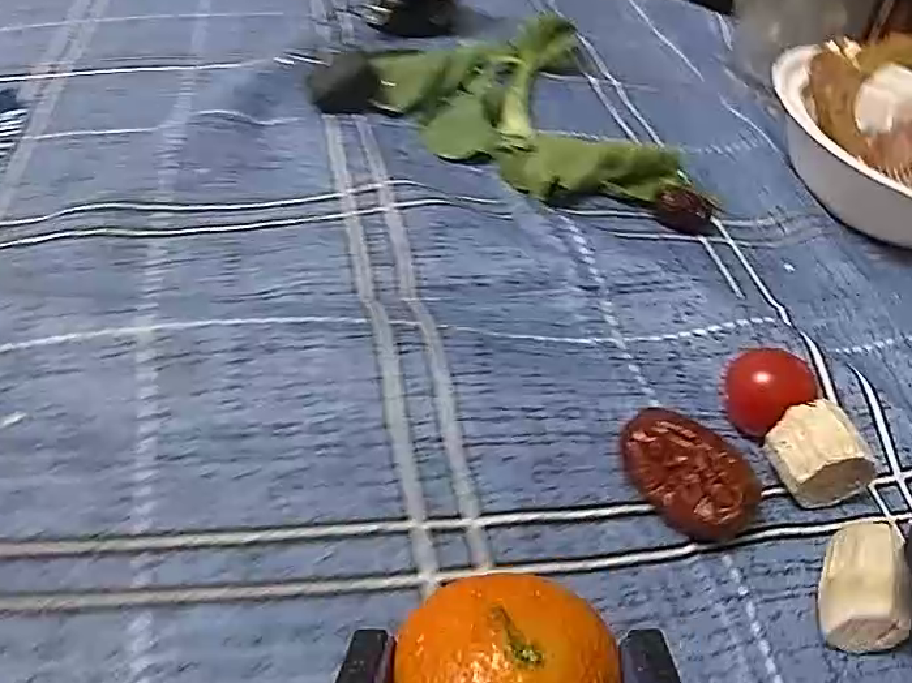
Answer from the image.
The real-world width of the wrinkled red date @ [683, 468] is close to 2.7 cm.
Comparing how far the blue plaid cloth and the orange are from the camera, the nearer is the orange.
The estimated depth of the wrinkled red date @ [683, 468] from the camera is 21.9 cm.
The actual length of the wrinkled red date @ [683, 468] is close to 4.4 cm.
